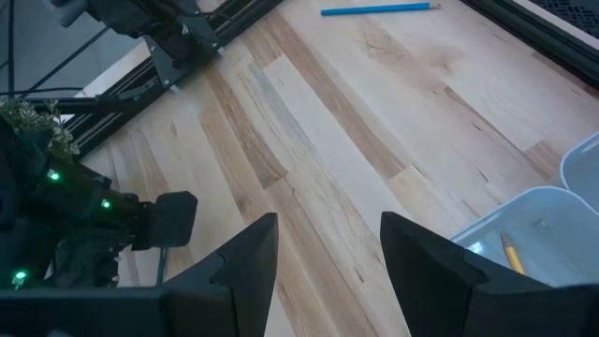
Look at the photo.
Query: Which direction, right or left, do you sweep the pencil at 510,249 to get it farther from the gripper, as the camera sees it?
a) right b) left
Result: a
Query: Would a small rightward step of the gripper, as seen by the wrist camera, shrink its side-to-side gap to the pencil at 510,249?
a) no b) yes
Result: b
